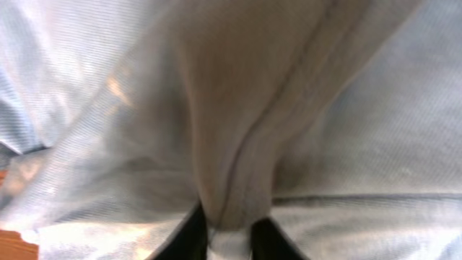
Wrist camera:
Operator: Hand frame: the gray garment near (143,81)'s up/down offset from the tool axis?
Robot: 5.1 centimeters up
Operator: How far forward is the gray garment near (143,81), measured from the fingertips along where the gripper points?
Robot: about 1.2 centimeters
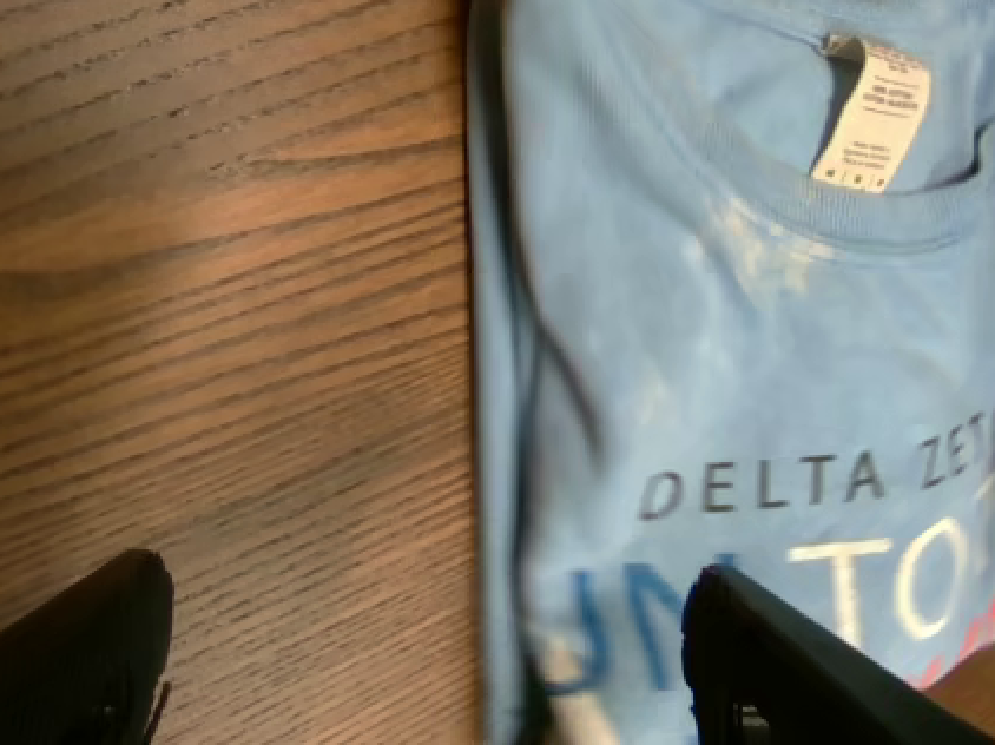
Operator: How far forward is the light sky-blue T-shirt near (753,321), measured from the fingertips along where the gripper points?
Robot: about 10.9 centimeters
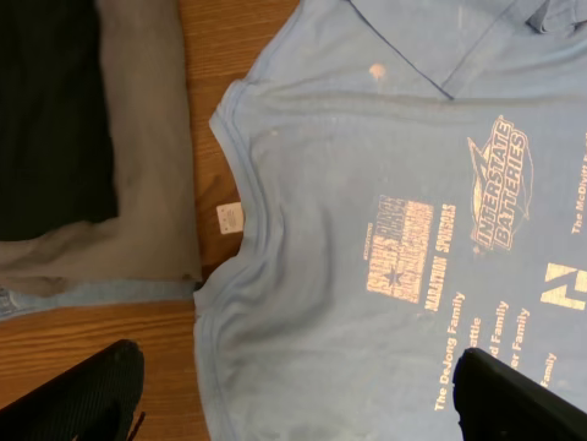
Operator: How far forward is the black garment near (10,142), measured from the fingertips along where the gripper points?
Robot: about 19.1 centimeters
